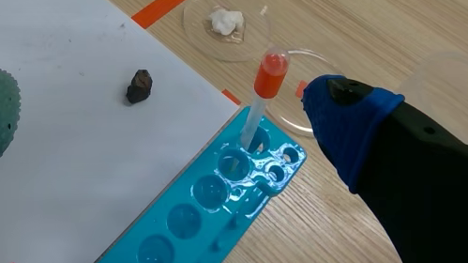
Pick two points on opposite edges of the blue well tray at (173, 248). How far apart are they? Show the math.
Physical size ≈ 6.2 cm
Edge pixels: (157, 197), (223, 260)
Size in the image = √((223 - 157)² + (260 - 197)²) = 91 px
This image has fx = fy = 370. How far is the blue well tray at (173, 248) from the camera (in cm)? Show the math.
Depth = focal length · physical size / size in the image = 370 · 6.2 / 91 = 25.2 cm
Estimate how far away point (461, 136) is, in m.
0.346
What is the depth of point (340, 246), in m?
0.279
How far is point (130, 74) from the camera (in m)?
0.329
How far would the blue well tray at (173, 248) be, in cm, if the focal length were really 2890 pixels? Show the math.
Depth = focal length · physical size / size in the image = 2890 · 6.2 / 91 = 196.9 cm
